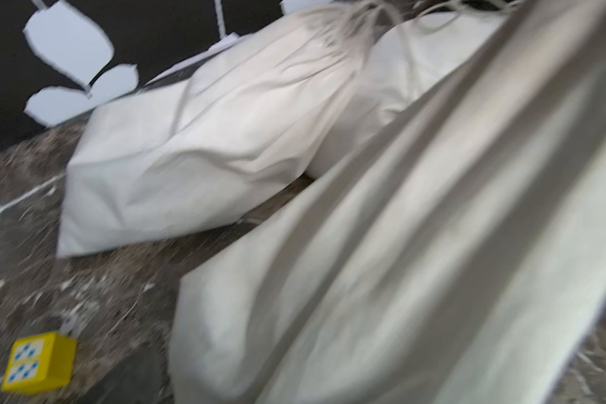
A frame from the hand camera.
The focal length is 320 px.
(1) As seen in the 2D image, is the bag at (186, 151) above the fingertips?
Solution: Yes.
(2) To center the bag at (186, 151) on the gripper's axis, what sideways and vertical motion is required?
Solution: Left: 7.7 cm, up: 0.9 cm.
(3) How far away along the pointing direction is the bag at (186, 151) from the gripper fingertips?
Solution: 14.2 cm.
